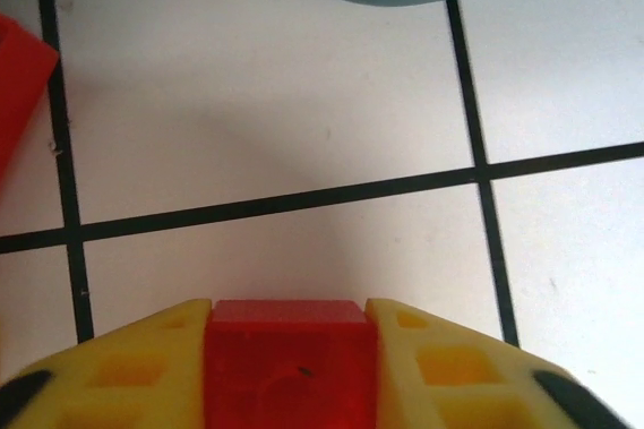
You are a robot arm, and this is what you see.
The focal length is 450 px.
Question: If air were blown at the tile at pixel 557,44 from the outside inward toward the photo's middle, which way would the tile at pixel 557,44 be pushed, left or right?
Answer: left

Question: Gripper's trailing side when heading for the tile at pixel 557,44, camera view: right or left?
Answer: left

